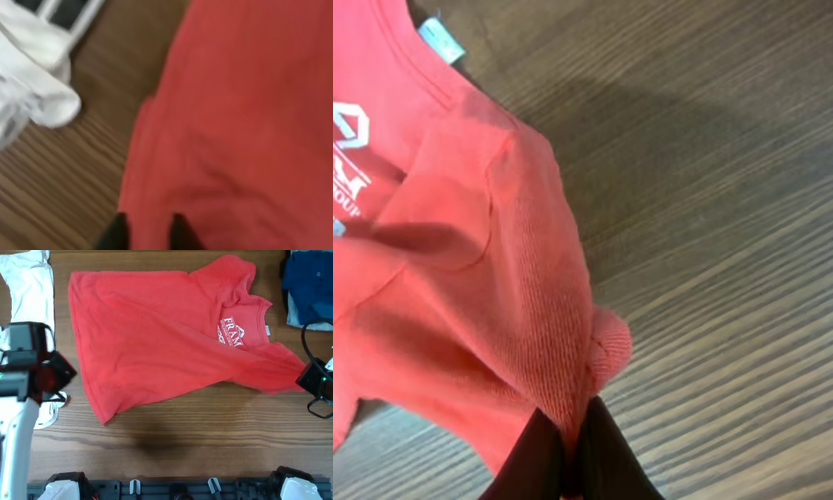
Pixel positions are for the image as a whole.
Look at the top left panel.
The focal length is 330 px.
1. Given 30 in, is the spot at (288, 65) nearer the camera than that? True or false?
true
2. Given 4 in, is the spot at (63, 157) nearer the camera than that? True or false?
false
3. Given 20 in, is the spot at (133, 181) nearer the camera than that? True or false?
true
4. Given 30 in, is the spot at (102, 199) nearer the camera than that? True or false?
true
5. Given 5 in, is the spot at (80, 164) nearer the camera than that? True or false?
false
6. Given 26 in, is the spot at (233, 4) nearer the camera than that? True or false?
true
